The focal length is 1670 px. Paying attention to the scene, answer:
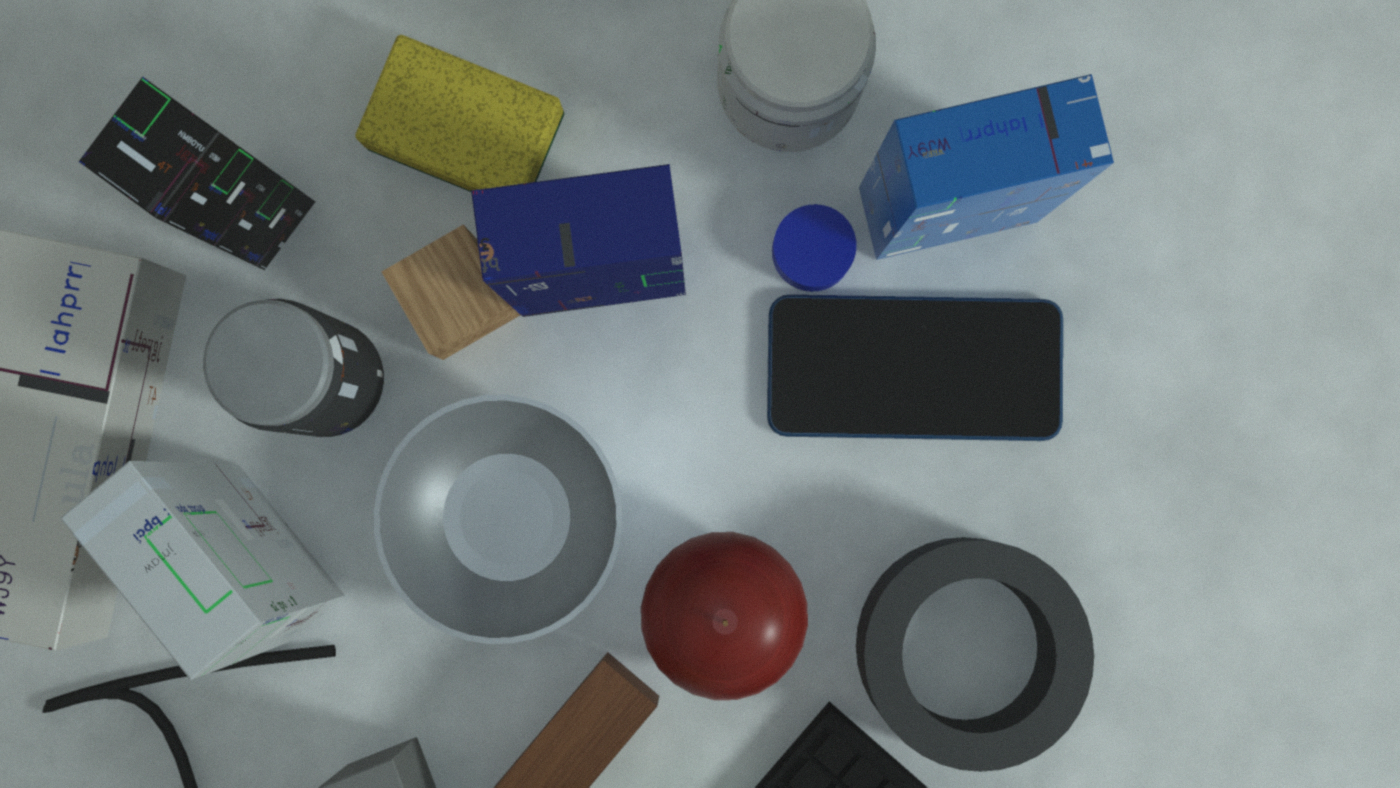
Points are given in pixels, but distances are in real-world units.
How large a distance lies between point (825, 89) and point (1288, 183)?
0.272 meters

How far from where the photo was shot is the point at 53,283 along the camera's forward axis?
31.87 inches

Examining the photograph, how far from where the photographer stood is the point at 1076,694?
0.821 m

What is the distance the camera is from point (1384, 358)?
87.8cm

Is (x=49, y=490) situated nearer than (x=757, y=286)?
Yes

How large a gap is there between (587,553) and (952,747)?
207mm

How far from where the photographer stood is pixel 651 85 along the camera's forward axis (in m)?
0.886

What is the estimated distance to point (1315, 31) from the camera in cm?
88.7

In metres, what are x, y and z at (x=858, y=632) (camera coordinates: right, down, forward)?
(0.082, 0.123, 0.862)

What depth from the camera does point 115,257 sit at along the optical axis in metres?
0.810

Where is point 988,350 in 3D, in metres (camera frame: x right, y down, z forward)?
(0.150, -0.023, 0.870)

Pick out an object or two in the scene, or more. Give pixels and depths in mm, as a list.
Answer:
- bowl (498, 519): 870 mm
- box (581, 241): 719 mm

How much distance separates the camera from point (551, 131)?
2.842 feet

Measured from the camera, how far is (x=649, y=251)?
28.30 inches

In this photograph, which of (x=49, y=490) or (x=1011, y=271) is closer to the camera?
(x=49, y=490)

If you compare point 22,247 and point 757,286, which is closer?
point 22,247

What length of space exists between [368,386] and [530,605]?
5.46 inches

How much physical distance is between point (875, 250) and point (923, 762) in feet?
0.879
